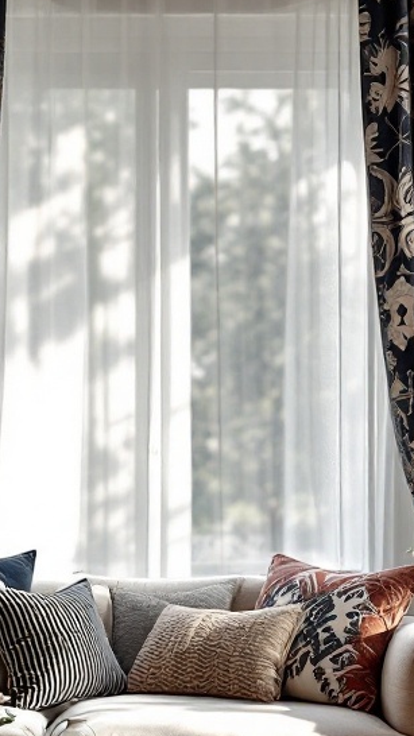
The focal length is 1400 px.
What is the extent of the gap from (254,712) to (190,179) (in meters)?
1.94

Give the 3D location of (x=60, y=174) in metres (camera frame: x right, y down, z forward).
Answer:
(-0.50, -0.66, 4.80)

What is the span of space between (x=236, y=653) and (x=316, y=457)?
3.21 ft

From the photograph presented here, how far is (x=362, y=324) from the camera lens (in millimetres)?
4823

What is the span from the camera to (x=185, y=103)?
15.9 feet

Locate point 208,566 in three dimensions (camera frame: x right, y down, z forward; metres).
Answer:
(0.00, 0.67, 4.72)

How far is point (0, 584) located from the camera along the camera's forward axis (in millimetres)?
4083

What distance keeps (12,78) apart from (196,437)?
1.38 meters

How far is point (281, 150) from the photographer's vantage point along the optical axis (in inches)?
191

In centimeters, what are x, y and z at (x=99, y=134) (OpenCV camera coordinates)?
(-37, -80, 482)

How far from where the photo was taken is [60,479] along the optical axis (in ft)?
15.5

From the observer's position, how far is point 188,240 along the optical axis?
15.8 ft

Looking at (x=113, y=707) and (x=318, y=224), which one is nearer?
(x=113, y=707)

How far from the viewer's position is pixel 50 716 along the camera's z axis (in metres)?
3.86

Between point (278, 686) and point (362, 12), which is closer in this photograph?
point (278, 686)

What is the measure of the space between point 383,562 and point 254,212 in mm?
1271

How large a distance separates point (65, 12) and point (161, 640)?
2.19 meters

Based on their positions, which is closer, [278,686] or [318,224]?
[278,686]

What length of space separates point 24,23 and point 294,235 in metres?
1.18

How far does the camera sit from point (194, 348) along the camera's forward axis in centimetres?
480

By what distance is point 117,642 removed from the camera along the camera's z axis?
4242 mm
